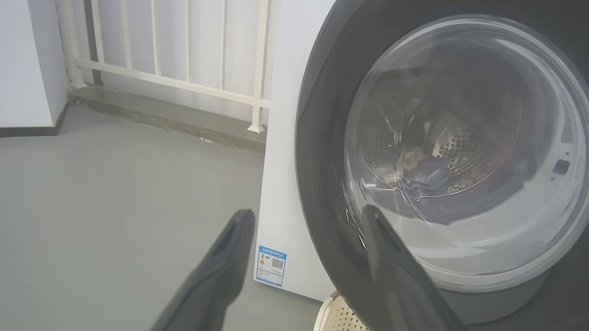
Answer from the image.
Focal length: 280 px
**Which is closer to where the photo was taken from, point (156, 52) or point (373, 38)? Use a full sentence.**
Between point (156, 52) and point (373, 38), the one more in the foreground is point (373, 38).

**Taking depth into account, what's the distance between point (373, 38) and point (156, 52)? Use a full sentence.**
As the crow flies, point (373, 38) to point (156, 52) is 117.0 cm.

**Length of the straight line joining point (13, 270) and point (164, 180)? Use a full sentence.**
The straight-line distance between point (13, 270) and point (164, 180) is 45.4 cm.

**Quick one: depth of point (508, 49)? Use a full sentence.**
The distance from the camera to point (508, 49) comes out to 33.9 cm.

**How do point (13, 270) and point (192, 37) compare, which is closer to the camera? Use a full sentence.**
Between point (13, 270) and point (192, 37), the lens is nearest to point (13, 270).

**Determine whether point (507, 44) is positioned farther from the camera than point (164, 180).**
no

